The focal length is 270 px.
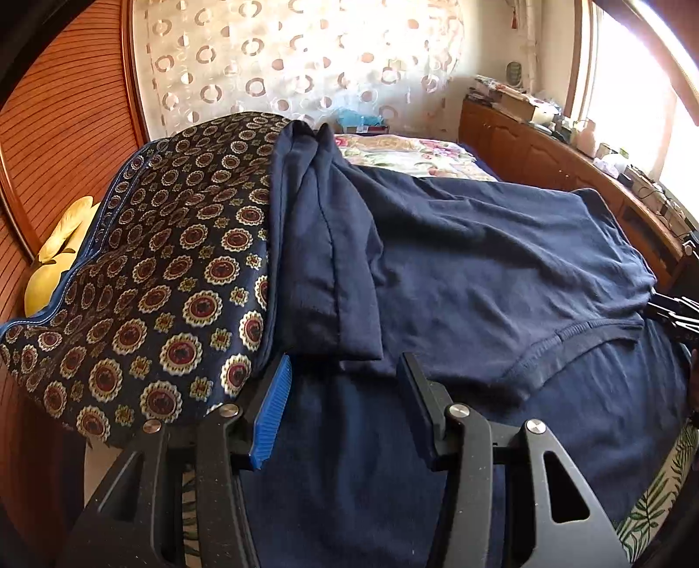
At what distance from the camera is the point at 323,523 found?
0.086 meters

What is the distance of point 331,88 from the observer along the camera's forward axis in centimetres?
138.2

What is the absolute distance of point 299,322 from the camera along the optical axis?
106 mm

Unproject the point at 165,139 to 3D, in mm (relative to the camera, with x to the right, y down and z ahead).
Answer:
(-172, -149, 185)

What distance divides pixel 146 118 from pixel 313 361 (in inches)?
81.13

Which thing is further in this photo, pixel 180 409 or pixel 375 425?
pixel 375 425

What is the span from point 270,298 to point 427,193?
0.672 ft

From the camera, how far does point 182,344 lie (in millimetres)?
79

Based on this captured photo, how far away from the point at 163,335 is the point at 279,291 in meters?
0.051

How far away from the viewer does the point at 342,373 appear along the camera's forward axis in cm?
13.5

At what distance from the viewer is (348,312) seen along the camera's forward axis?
0.111 m

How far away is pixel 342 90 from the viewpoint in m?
1.401

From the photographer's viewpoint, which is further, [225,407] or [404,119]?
[404,119]

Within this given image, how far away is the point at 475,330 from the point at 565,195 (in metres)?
0.311

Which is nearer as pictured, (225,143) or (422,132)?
(225,143)

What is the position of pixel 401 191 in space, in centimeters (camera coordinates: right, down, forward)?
(5.4, -9.6, 23.6)

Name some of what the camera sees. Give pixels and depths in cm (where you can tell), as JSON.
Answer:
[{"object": "navy T-shirt", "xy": [481, 262], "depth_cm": 18.4}, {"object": "navy cloth", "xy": [350, 459], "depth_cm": 10.8}, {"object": "patterned dark cushion", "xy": [153, 284], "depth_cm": 9.3}, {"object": "yellow soft toy", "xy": [57, 258]}]

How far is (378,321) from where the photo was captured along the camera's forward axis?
11.9cm
